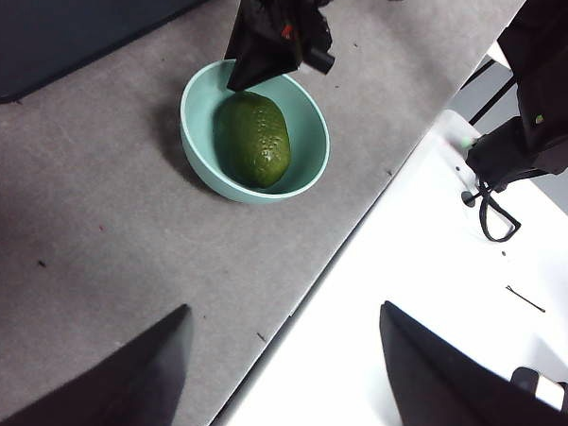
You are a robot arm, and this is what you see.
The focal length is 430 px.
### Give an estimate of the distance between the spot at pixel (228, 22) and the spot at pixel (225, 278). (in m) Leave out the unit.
0.260

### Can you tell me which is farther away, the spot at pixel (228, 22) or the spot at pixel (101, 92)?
spot at pixel (228, 22)

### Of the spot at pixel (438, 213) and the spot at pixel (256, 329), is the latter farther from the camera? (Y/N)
N

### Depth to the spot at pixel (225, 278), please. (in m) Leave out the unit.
0.331

